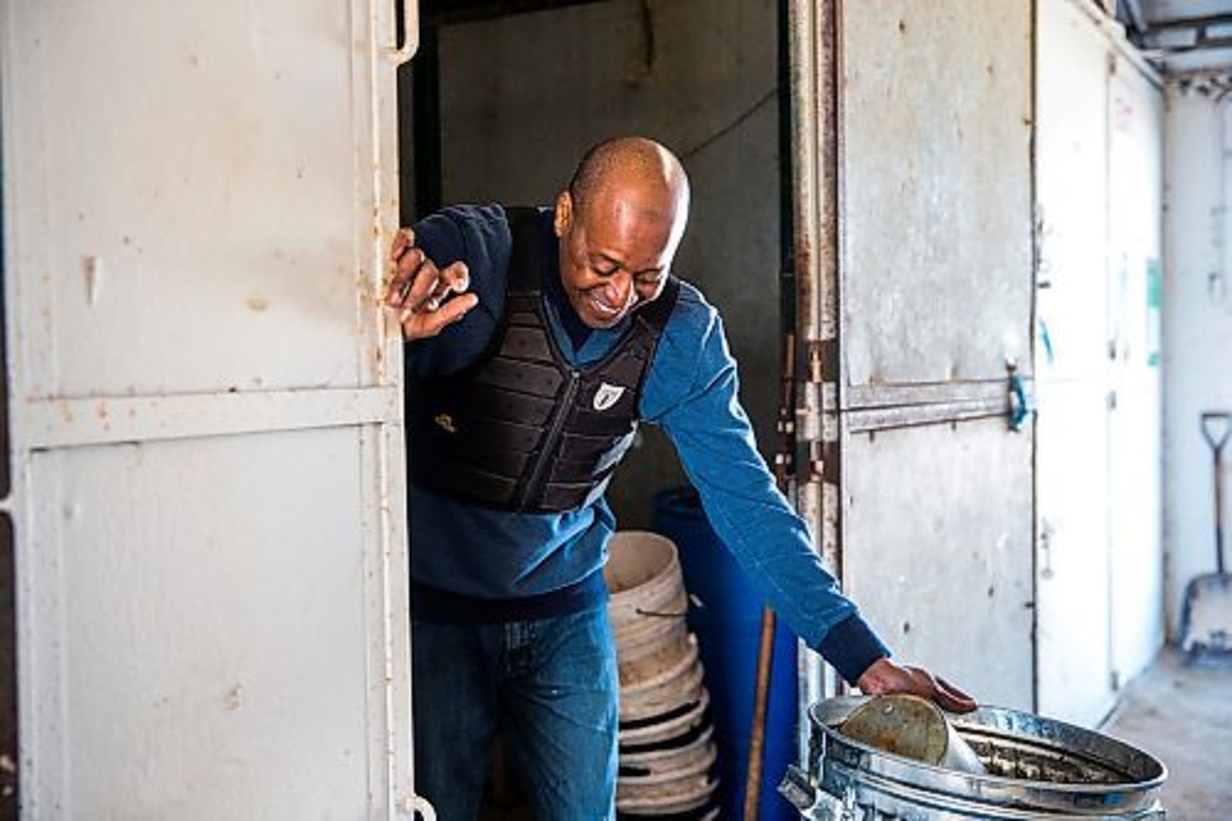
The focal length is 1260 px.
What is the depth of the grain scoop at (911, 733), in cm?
179.7
